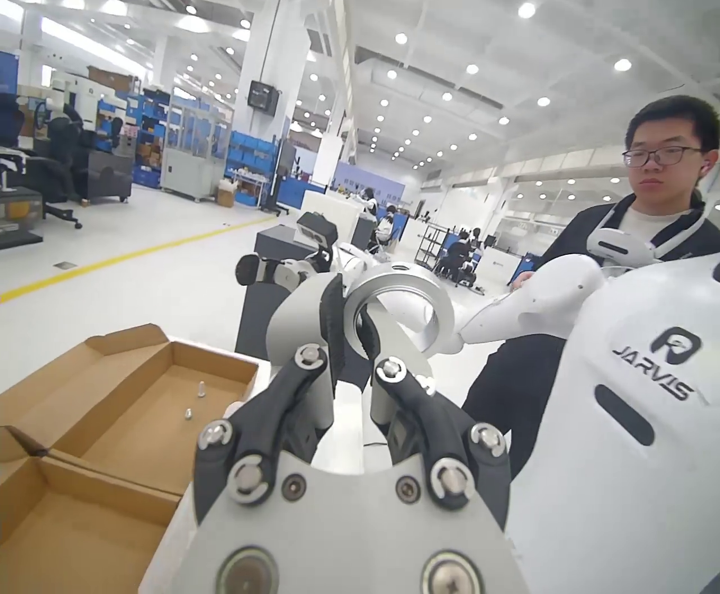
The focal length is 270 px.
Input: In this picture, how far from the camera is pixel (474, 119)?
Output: 300.3 inches.
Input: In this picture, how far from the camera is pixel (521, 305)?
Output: 19.0 inches.
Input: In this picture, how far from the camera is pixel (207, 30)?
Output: 230.6 inches.
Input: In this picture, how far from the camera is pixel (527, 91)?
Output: 240.1 inches.
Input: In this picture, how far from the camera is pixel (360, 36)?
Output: 247.1 inches.
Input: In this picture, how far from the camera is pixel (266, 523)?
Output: 2.0 inches.
